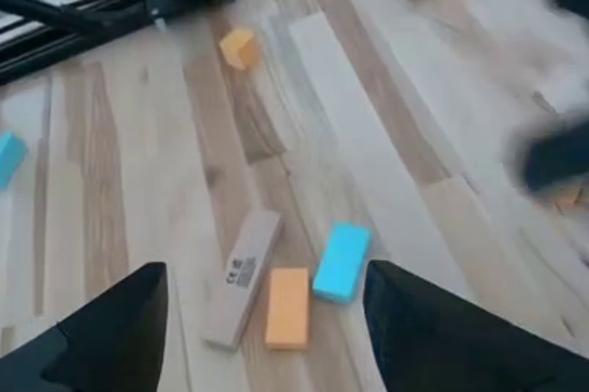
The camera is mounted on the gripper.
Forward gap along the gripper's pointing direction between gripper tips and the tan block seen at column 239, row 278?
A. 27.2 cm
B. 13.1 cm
A.
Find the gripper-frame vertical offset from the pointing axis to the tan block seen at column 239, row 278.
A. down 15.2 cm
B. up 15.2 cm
A.
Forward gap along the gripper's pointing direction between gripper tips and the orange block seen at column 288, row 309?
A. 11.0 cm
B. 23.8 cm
B.
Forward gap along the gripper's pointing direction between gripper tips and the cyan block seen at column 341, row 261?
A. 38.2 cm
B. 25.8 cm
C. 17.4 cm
B.
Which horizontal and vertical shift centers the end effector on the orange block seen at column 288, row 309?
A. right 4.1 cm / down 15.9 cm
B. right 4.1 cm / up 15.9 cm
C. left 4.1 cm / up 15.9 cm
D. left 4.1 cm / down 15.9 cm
A.
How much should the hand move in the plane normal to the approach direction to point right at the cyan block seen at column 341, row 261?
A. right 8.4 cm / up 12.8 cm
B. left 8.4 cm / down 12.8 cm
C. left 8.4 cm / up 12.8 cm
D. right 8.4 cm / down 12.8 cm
D.
